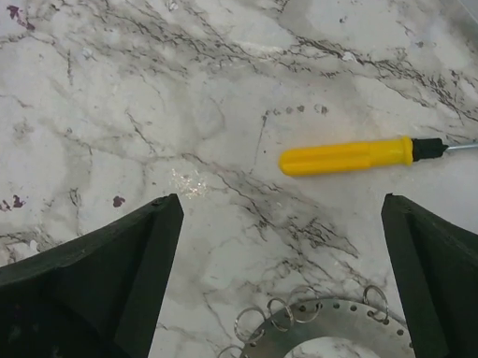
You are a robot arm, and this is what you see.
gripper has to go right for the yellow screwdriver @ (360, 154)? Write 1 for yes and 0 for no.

1

